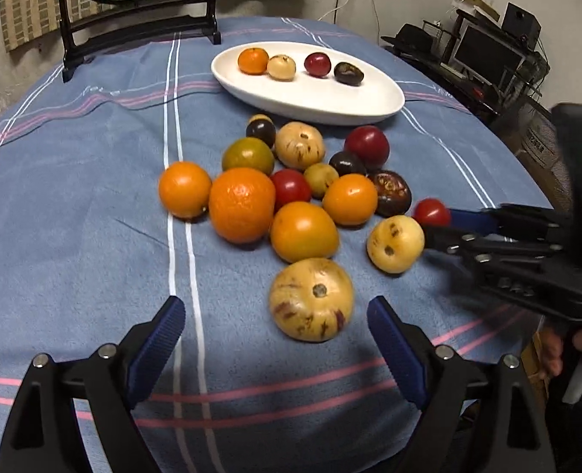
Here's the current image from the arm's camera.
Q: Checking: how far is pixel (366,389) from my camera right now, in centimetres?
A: 12cm.
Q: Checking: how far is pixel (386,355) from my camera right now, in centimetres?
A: 9cm.
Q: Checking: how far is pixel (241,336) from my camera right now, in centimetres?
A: 13cm.
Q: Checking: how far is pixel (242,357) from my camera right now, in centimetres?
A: 13cm.
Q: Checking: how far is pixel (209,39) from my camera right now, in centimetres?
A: 44cm.
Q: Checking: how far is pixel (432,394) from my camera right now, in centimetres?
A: 6cm.
